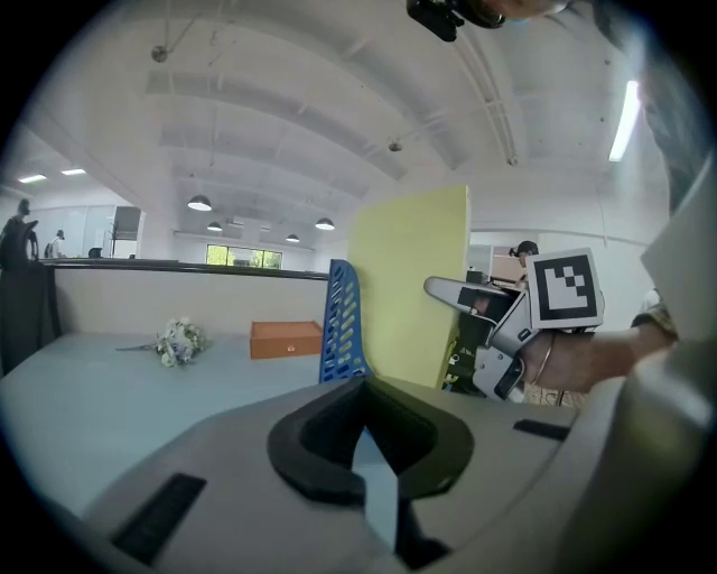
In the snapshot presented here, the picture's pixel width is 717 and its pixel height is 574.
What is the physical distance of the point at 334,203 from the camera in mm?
4889

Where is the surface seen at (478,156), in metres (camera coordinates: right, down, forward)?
(2.227, -2.530, 2.337)

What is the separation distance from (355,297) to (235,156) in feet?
15.54

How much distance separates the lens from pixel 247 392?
0.30 metres

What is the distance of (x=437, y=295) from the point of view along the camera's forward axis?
20.0 cm

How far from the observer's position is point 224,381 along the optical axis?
30.6 centimetres

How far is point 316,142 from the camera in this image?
271.7 centimetres

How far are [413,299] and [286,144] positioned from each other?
4.19m

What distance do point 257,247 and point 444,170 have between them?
19.349 ft

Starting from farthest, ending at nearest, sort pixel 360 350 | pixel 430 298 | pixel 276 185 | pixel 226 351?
pixel 276 185 → pixel 226 351 → pixel 360 350 → pixel 430 298

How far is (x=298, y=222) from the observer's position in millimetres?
5806

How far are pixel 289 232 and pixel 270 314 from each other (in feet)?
19.89

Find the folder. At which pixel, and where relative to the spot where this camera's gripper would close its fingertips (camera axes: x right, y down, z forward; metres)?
[409, 293], offset (0.062, -0.047, 0.132)

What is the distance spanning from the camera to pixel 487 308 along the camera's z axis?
151 millimetres

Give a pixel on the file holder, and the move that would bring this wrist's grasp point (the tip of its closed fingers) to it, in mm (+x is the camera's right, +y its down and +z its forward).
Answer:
(342, 326), offset (-44, 17, 200)

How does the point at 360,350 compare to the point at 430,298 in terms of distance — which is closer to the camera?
the point at 430,298

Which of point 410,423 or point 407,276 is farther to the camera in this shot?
point 407,276

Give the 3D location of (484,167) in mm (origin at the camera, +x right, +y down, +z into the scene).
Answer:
(2343, -2326, 2393)

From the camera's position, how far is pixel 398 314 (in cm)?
25.2
